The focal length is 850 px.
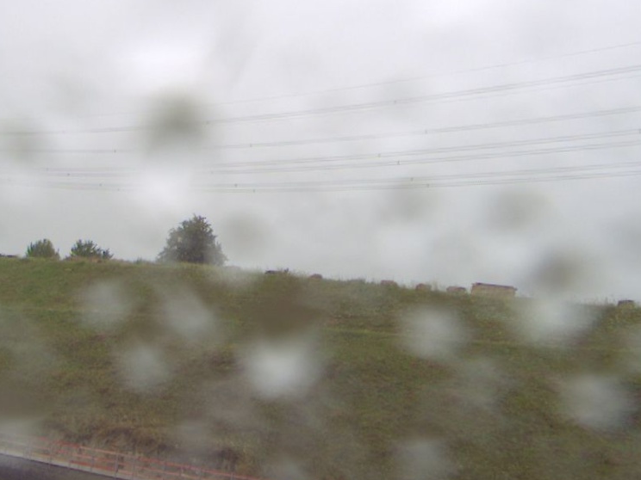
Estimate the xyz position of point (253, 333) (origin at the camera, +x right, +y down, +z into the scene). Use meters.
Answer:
(-4.92, 6.54, 62.11)

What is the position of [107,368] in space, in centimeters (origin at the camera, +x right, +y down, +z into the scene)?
(-1594, 913, 6174)

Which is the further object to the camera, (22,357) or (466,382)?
(22,357)

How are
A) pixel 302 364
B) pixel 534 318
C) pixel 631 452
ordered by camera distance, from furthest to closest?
pixel 534 318
pixel 302 364
pixel 631 452

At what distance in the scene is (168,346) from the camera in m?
62.7

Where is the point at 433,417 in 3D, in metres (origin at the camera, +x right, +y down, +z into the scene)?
(6.36, 9.71, 48.86)

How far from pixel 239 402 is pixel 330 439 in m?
7.82

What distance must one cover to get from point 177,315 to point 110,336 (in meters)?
6.86

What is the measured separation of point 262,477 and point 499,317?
82.9ft

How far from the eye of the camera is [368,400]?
5174 cm

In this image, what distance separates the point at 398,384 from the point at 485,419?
6423 mm

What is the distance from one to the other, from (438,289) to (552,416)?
20965mm

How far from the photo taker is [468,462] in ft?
146

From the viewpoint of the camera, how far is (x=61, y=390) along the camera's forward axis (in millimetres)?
59857

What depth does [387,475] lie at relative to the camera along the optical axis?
44.8 meters

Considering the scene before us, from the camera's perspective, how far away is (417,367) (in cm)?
5395

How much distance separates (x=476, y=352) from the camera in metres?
54.5

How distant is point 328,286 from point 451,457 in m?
27.4

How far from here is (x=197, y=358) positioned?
197 feet

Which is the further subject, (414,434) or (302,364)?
(302,364)

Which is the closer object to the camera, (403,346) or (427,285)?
(403,346)

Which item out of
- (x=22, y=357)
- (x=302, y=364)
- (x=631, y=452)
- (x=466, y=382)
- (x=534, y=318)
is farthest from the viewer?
(x=22, y=357)

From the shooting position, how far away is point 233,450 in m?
48.9
